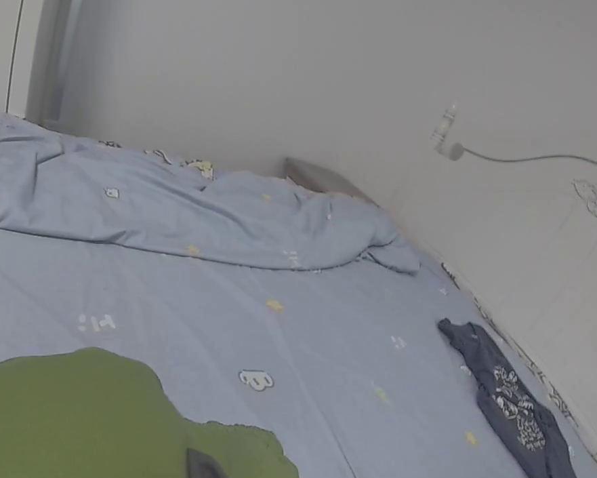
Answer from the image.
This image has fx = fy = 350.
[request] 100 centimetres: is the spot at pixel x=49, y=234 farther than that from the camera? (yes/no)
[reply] no
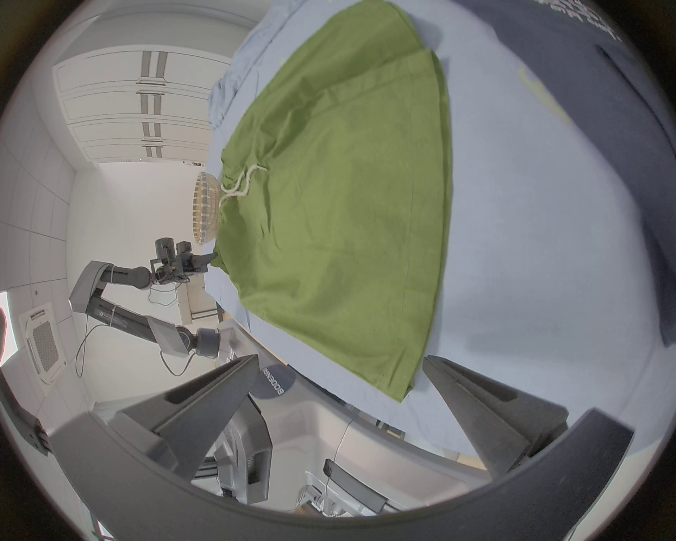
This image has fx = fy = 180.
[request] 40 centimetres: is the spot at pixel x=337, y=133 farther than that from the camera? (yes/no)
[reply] no
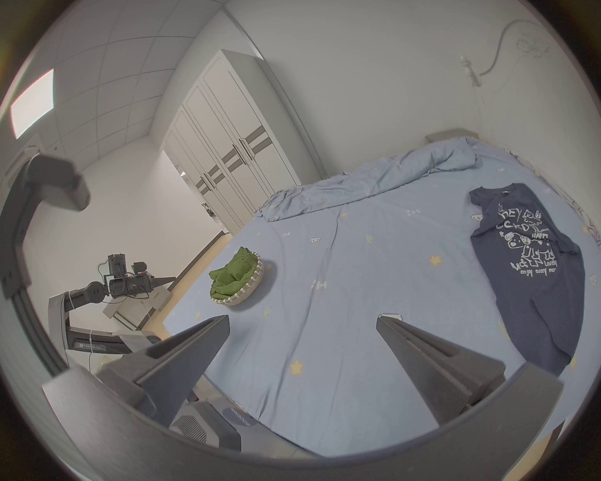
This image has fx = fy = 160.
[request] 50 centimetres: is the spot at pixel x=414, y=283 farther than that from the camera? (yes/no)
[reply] no
